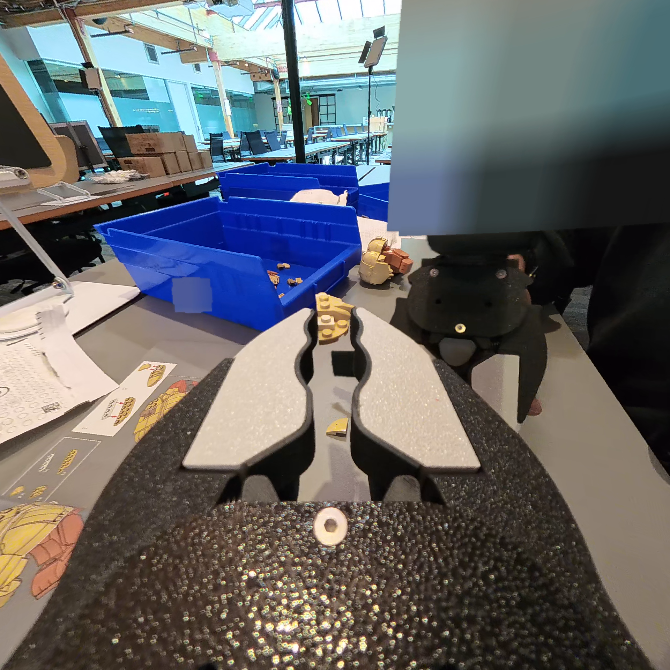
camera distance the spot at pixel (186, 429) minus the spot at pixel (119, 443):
-15.0 cm
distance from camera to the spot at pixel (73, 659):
3.6 cm
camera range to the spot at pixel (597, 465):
19.8 cm
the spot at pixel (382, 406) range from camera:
7.7 cm
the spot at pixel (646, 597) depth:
14.3 cm
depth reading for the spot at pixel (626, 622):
13.6 cm
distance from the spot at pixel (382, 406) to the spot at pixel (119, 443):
24.0 cm
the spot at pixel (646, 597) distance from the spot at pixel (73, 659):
23.8 cm
